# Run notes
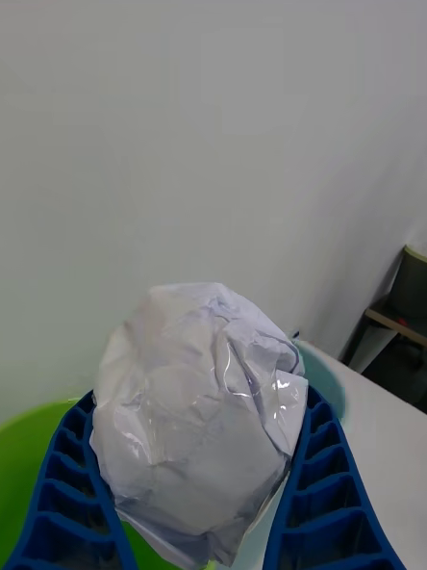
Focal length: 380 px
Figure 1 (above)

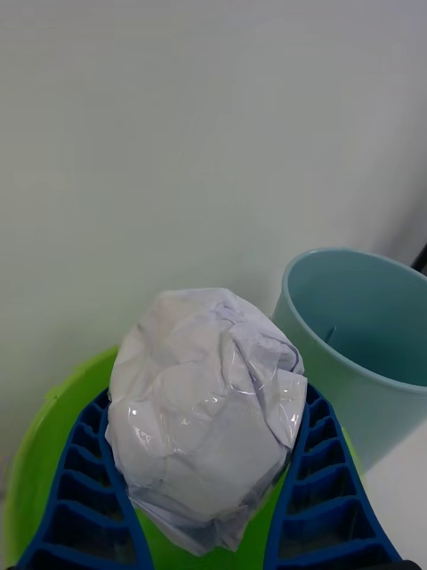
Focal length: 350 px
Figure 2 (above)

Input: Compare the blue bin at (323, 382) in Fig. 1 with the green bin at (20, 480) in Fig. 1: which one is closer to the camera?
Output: the green bin
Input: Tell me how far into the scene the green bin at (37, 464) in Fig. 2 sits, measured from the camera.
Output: around 0.169 meters
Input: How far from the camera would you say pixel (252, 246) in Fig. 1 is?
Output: around 0.587 meters
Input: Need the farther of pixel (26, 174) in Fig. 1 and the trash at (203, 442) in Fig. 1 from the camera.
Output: pixel (26, 174) in Fig. 1
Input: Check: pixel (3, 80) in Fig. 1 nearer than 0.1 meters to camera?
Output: no
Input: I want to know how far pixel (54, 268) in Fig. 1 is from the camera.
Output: around 0.342 meters
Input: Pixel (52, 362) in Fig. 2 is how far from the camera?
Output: around 0.311 meters
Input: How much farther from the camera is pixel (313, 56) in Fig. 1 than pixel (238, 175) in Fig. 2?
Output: 0.138 meters
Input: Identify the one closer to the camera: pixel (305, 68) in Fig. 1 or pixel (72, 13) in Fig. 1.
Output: pixel (72, 13) in Fig. 1
